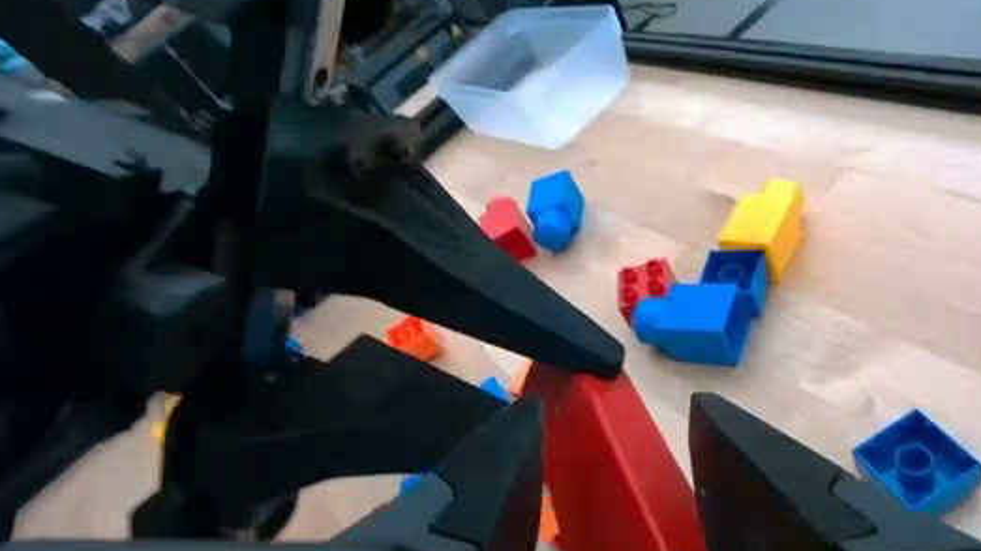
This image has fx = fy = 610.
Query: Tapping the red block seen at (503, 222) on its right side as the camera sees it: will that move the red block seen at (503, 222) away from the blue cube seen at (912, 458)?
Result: yes
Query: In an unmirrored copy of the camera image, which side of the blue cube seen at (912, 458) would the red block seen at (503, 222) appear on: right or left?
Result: left
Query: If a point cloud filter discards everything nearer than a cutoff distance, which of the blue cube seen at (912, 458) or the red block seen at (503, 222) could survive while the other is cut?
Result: the red block
